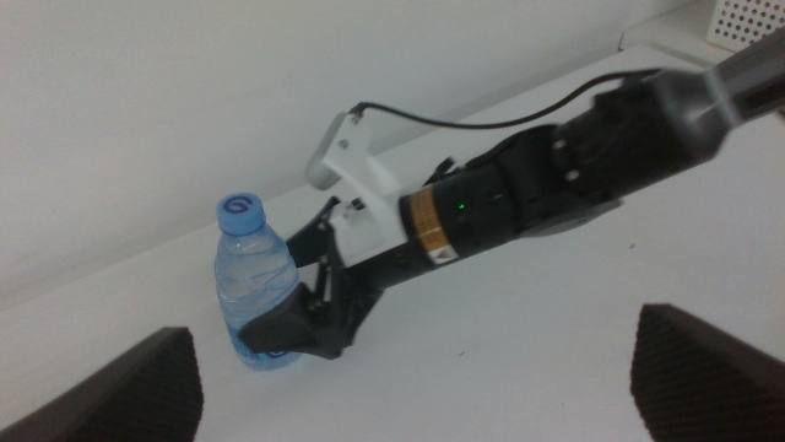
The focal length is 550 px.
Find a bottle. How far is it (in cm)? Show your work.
Pixel: (252, 276)
Edges: (216, 281), (299, 281)
Apparent size = 299 - 216 = 83 px
True size ≈ 6.4 cm
Depth = focal length × true size / apparent size = 550 × 6.4 / 83 = 42.4 cm
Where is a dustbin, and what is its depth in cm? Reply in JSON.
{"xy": [748, 19], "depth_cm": 89.9}
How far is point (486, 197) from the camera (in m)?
0.355
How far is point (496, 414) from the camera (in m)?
0.457
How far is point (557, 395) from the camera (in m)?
0.468
